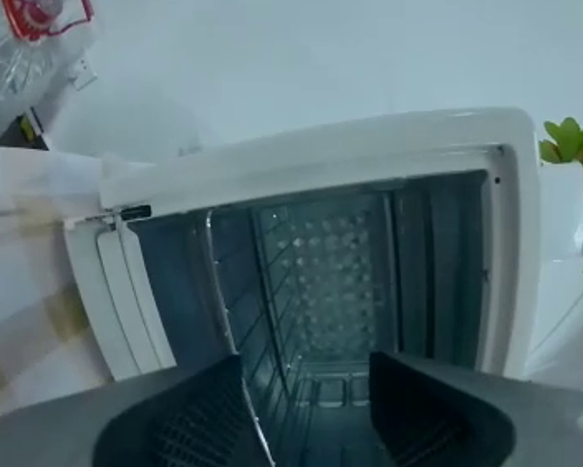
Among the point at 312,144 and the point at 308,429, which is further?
the point at 308,429

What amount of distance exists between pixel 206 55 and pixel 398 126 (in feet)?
1.76

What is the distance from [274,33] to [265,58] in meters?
0.05

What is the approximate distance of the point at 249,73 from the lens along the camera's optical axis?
469 millimetres

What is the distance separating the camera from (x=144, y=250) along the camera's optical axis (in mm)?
159

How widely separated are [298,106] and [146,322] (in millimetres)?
491

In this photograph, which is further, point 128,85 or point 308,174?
point 128,85

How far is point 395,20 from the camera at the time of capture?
369 millimetres

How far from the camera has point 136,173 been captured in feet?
0.43

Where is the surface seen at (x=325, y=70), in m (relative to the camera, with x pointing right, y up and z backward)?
(0.066, 0.332, -0.450)

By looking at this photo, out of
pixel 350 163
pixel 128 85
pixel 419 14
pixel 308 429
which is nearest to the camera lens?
pixel 350 163

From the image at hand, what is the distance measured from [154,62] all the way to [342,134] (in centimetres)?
60.2

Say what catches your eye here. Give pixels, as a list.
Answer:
- thin chrome wire rack (252, 401)

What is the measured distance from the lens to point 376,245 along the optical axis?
0.35m

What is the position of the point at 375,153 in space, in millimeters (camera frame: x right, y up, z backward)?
(37, 35, -103)

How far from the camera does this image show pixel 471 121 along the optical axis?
3.55 inches

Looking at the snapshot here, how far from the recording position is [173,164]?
0.408 ft

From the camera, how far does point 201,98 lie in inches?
19.90
